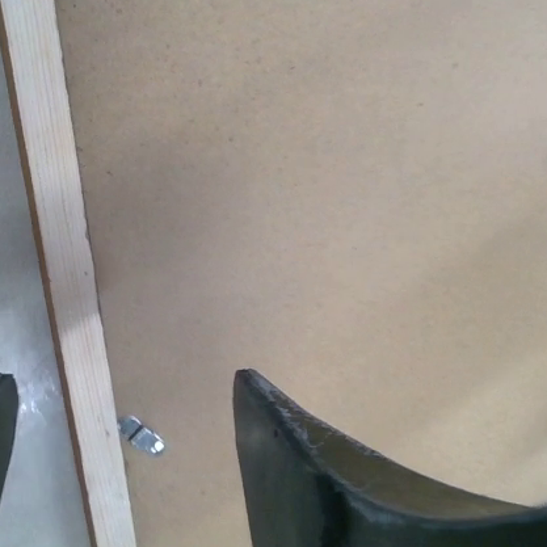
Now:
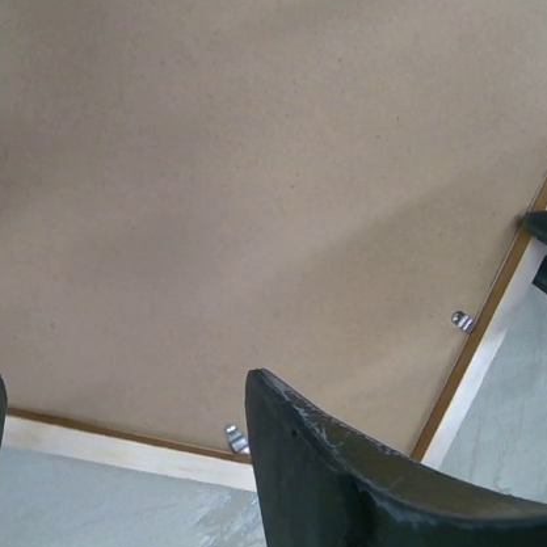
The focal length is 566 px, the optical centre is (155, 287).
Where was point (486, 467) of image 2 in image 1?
out of view
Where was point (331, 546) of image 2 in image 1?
on the gripper
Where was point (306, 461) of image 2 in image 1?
on the gripper
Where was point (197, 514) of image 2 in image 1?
out of view
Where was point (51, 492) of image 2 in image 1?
out of view
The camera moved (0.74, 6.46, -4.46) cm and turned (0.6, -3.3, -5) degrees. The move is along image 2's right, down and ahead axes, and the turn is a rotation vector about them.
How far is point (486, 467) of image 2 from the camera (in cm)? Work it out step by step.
Same point in image 1: out of view, so can't triangulate
Depth: about 36.5 cm
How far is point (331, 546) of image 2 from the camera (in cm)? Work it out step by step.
Same point in image 1: it moves with the camera, so can't triangulate
Depth: about 8.2 cm
